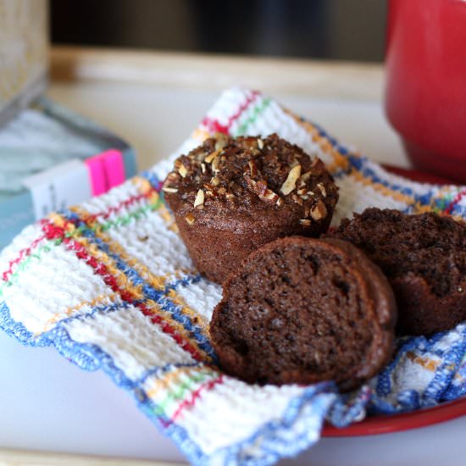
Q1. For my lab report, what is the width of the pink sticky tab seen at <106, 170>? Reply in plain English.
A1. Somewhere near 2 cm.

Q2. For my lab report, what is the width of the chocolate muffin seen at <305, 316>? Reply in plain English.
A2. Somewhere near 7 cm.

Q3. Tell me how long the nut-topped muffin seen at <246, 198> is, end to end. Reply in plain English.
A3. close to 7 cm

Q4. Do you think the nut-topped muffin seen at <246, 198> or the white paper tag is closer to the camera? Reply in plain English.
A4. the nut-topped muffin

